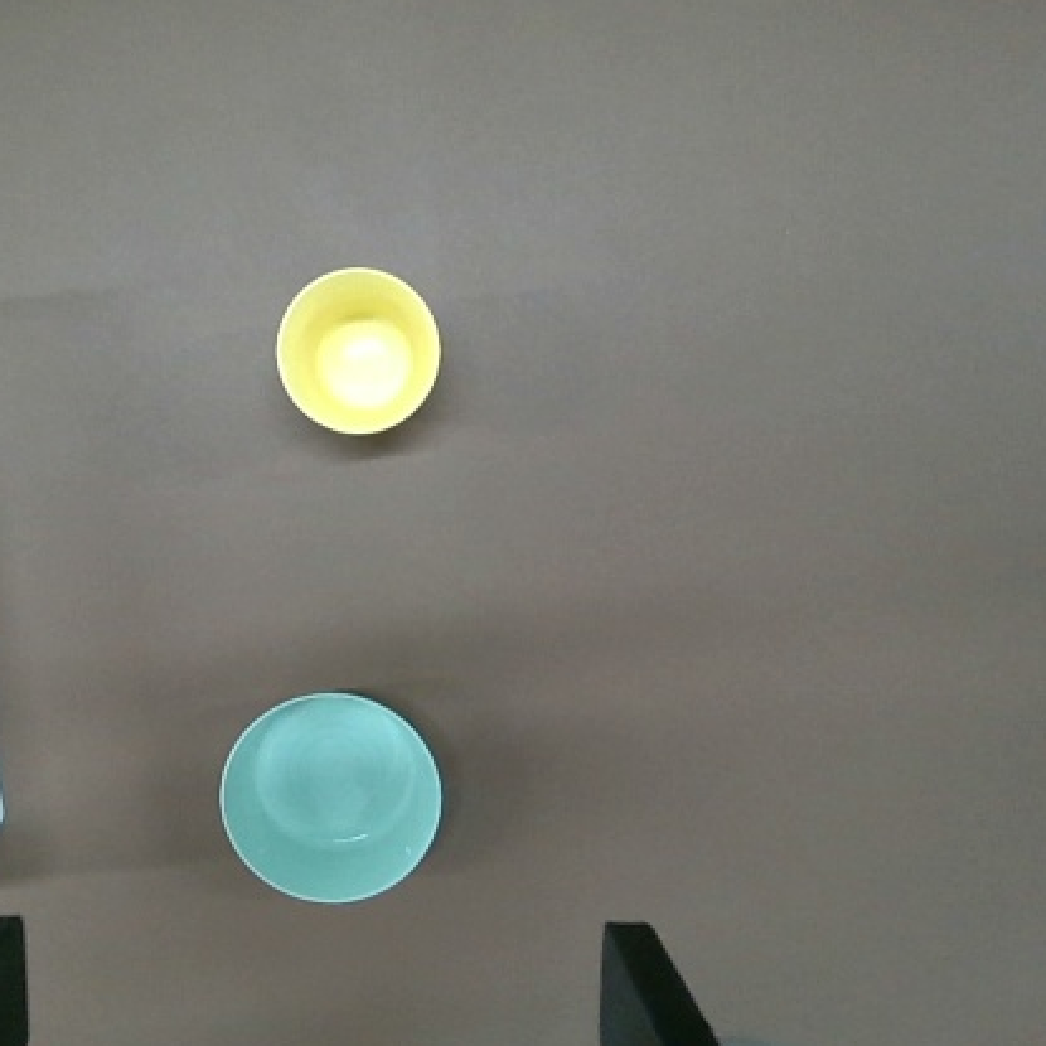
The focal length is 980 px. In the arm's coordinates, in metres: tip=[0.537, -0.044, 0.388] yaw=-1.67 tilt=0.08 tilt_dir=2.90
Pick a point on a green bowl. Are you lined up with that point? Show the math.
Green bowl: pixel (331, 782)
Going straight down, the gripper lands at: (370, 560)
Gap right in the picture ≈ -0.025 m
Gap up in the picture ≈ -0.131 m
Picture right, in the arm's axes = (cos(yaw), sin(yaw)) = (cos(-1.67), sin(-1.67)) = (-0.099, -0.995)
Picture up, in the arm's axes = (-sin(yaw), cos(yaw)) = (0.995, -0.099)
Move = gap right × picture right + gap up × picture up = -0.025 × (-0.099, -0.995) + (-0.131) × (0.995, -0.099) = (-0.128, 0.038) m
Target = tip + move = (0.537, -0.044) + (-0.128, 0.038) = (0.409, -0.006) m
Length of the move = √((-0.128)² + 0.038²) = 0.134 m
Lined up (within 0.02 m)? 0.134 ≥ 0.02, so no
